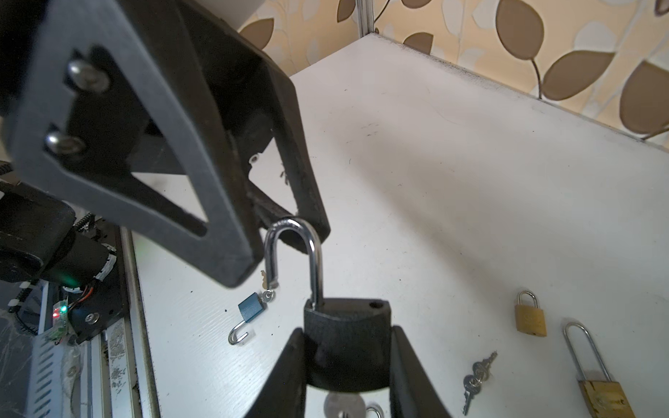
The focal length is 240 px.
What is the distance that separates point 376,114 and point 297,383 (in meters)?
0.479

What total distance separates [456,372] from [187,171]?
0.290m

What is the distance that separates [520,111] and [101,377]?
0.715 metres

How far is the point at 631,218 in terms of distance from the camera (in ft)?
0.933

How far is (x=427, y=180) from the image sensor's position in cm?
37.5

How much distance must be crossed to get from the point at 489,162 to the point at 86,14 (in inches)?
17.17

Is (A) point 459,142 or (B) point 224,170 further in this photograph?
(A) point 459,142

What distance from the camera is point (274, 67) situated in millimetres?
117

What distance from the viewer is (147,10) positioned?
63 millimetres

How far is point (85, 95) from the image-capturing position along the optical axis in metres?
0.071

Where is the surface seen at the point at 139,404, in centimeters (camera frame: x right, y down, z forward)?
(-21.6, 20.3, 29.1)

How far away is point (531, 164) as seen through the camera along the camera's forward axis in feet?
1.158

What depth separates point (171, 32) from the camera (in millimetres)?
67

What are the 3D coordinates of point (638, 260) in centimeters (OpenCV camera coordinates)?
(34.8, 5.5, 25.9)

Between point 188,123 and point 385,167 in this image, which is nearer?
point 188,123

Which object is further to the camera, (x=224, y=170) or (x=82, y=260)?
(x=82, y=260)

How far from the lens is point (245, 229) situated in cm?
6.7

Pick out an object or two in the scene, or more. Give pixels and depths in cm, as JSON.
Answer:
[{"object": "black padlock", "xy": [345, 326], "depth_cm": 8.3}, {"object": "shackle", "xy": [314, 254], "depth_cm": 9.3}]
